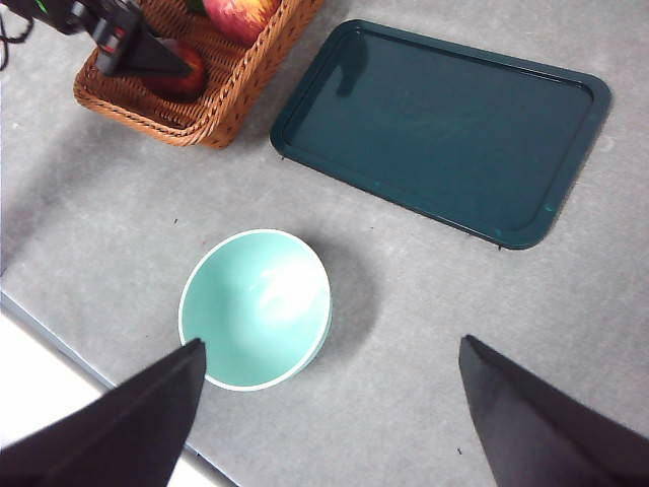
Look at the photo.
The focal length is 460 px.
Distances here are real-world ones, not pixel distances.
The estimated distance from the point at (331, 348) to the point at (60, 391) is 25.7 centimetres.
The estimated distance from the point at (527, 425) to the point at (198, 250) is 38.4 centimetres.
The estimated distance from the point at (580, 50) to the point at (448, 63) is 11.0 centimetres.
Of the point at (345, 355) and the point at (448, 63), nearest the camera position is the point at (345, 355).
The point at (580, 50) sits 39.5 centimetres from the camera.
